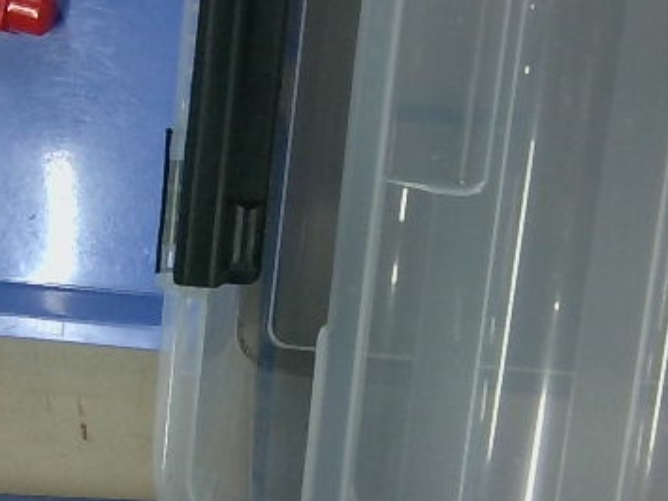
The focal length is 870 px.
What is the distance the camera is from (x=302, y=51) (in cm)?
46.8

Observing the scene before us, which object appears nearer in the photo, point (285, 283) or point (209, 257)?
point (209, 257)

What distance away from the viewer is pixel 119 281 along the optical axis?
1.585ft

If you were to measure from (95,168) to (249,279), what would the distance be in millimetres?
189

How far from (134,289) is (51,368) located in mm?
66

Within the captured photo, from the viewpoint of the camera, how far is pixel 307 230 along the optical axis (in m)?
0.485

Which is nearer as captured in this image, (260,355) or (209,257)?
(209,257)

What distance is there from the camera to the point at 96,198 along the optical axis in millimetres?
474

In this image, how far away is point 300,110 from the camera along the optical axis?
18.62 inches

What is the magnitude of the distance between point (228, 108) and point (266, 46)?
0.026 m

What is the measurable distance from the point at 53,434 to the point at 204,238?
0.246m

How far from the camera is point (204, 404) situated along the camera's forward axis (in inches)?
12.82

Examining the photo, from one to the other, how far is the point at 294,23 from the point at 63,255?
18.0 cm

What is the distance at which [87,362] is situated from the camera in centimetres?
49.0

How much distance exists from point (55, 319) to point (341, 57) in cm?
20.9

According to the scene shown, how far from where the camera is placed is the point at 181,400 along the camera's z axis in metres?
0.320

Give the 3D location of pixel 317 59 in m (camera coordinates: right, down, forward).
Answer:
(-0.009, -0.104, 0.469)

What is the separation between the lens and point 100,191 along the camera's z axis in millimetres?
474

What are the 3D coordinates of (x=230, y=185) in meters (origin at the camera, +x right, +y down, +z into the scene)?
(-0.037, -0.023, 0.307)

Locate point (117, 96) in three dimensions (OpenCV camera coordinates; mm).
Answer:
(-118, -84, 466)
